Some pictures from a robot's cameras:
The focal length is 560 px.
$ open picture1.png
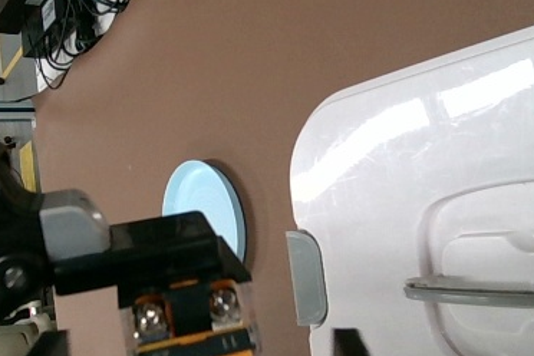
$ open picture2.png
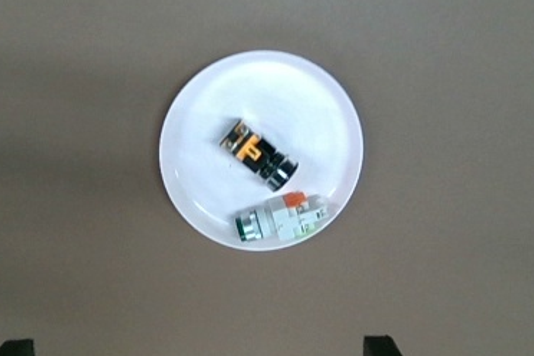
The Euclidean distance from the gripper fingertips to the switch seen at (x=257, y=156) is 318 mm.
